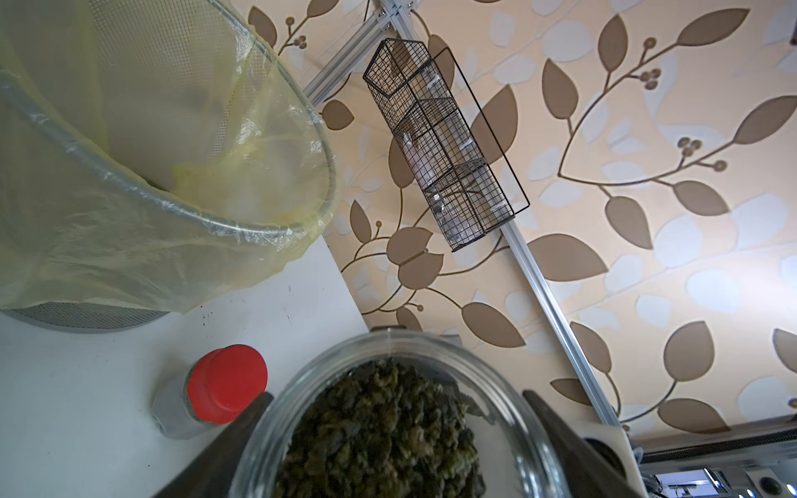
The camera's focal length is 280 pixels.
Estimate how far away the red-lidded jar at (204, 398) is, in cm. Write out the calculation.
Actual size ≈ 13.0 cm
Endpoints: (161, 430), (261, 356)
Apparent size = √((261 − 161)² + (430 − 356)²) = 124 px
Depth = focal length × actual size ÷ apparent size = 280 × 13.0 ÷ 124 = 29.4 cm
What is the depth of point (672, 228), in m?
0.496
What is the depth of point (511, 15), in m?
0.547
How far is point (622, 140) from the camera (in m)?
0.506
